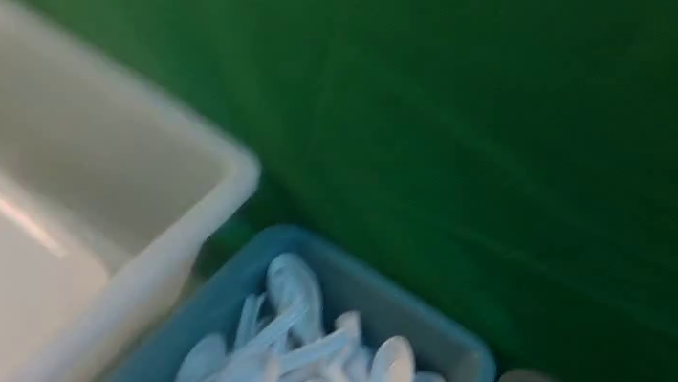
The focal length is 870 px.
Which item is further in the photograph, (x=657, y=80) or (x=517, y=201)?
(x=517, y=201)

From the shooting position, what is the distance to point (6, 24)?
726 millimetres

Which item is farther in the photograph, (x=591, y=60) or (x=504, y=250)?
(x=504, y=250)

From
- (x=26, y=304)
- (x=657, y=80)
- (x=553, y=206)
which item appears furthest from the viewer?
(x=26, y=304)

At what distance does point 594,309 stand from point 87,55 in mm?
445

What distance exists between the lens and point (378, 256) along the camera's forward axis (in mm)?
701

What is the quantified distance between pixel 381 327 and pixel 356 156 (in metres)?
0.154

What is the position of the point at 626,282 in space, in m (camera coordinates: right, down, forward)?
(0.201, 0.064, 0.598)

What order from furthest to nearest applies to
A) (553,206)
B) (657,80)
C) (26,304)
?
(26,304)
(553,206)
(657,80)

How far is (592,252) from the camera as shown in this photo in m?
0.599

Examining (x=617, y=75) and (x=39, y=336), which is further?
(x=39, y=336)

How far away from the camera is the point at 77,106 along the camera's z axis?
0.723 m

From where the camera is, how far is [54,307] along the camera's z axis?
2.281ft

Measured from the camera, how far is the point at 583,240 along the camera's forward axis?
597 millimetres

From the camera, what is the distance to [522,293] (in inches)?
25.48

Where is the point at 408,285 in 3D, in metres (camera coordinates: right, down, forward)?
(0.057, 0.077, 0.700)

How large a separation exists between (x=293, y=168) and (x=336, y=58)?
0.367 ft

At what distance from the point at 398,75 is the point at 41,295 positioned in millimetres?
339

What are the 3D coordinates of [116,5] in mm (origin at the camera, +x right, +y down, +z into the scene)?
(-174, -144, 699)

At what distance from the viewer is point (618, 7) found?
0.504 meters

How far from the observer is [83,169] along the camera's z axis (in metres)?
0.756

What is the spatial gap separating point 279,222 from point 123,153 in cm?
13.9

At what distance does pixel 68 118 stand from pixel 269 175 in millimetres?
175
